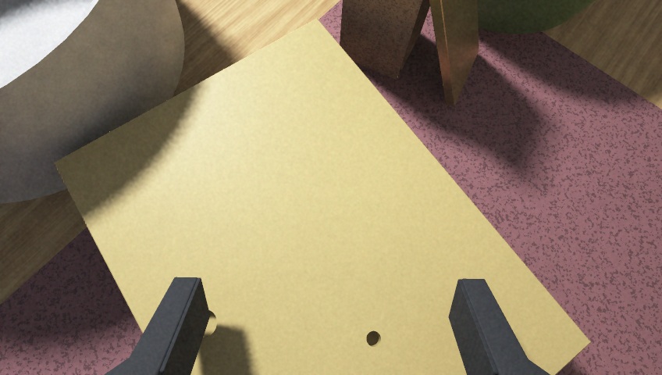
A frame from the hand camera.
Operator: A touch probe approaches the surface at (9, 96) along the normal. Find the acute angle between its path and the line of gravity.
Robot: Approx. 90°.
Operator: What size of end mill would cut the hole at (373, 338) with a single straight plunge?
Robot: Approx. 6 millimeters.
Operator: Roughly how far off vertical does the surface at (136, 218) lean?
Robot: Approx. 90°.
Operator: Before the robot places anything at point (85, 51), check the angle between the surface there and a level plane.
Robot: Approx. 90°.
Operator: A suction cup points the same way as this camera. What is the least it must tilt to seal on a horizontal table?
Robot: Approx. 18°.
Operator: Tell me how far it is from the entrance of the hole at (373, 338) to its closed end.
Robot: Approx. 7 millimeters.
